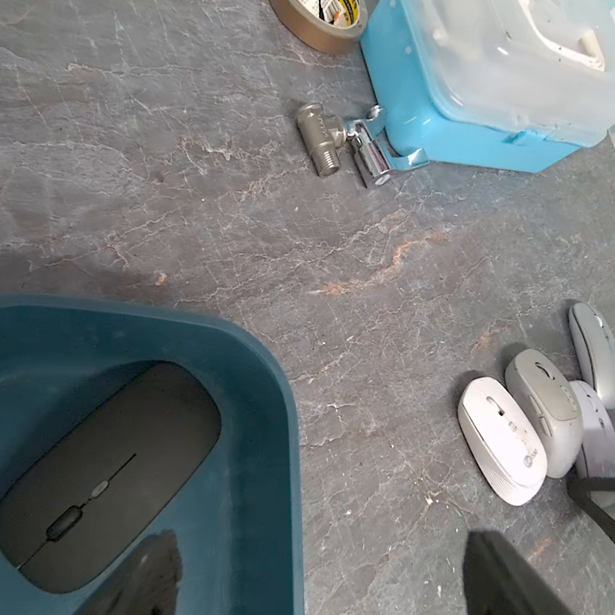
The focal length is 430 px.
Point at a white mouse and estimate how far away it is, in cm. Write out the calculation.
Location: (499, 433)
Edges: (474, 457), (530, 422)
Size in pixels = sqrt((530 - 474)^2 + (457 - 422)^2) = 66 px
Physical size: about 5.6 cm
Distance = focal length * physical size / size in pixels = 430 * 5.6 / 66 = 36.5 cm
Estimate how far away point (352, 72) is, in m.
0.429
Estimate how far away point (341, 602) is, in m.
0.269
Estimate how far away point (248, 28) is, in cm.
37.7
